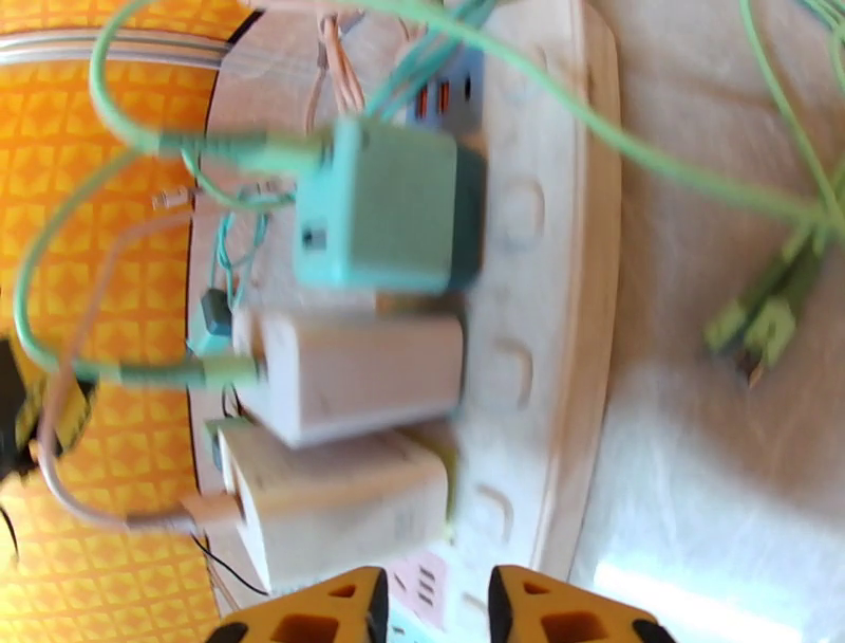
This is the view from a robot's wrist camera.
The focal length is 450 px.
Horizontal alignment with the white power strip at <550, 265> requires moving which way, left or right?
Right
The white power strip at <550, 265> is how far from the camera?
4.2 in
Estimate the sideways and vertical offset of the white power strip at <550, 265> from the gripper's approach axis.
1.0 in to the right, 2.1 in up
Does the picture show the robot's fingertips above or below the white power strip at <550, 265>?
Below
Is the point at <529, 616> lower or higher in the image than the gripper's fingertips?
Lower
